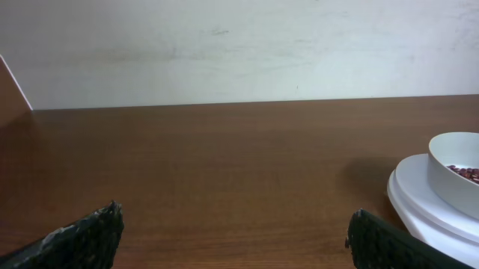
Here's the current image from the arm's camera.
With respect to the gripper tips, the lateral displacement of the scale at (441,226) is 20.9 cm to the right.
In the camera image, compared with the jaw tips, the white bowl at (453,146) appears higher.
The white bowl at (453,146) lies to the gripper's right.
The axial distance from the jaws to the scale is 11.2 cm.
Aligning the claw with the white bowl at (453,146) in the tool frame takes 26.6 cm to the right and 7.2 cm down.
